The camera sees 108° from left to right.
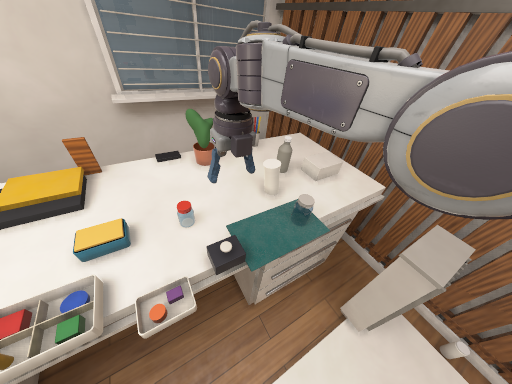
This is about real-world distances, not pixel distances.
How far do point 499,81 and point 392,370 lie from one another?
145.7cm

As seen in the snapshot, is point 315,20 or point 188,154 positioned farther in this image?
point 315,20

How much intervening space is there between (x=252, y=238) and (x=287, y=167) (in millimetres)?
478

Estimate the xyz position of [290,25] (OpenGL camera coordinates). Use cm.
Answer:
(28.7, 138.5, -155.7)

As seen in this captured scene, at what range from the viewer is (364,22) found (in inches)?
42.66

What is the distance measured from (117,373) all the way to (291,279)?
0.982 metres

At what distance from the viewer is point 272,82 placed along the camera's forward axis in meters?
0.196

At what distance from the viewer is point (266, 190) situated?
86.3 centimetres

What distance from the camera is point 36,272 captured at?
1.720 feet

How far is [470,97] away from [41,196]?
1036mm

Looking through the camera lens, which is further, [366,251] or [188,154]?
[366,251]

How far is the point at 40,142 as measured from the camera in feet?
4.520

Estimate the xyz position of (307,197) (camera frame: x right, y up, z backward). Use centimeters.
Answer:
(19.3, -2.1, -70.0)

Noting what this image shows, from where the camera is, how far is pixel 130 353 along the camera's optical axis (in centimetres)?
96.0

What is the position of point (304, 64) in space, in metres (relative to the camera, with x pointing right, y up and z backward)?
(0.042, 0.111, -0.163)

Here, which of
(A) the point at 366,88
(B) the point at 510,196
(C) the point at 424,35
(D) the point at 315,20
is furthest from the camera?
(D) the point at 315,20

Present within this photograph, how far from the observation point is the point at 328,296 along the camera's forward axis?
1.272m

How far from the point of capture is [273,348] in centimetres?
103.4

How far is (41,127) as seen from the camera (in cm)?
133.2

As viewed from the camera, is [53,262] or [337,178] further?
[337,178]

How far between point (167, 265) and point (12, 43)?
162.1 cm

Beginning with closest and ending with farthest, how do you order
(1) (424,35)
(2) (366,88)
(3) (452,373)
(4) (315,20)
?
1. (2) (366,88)
2. (1) (424,35)
3. (3) (452,373)
4. (4) (315,20)

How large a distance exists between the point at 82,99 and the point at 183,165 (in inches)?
42.84
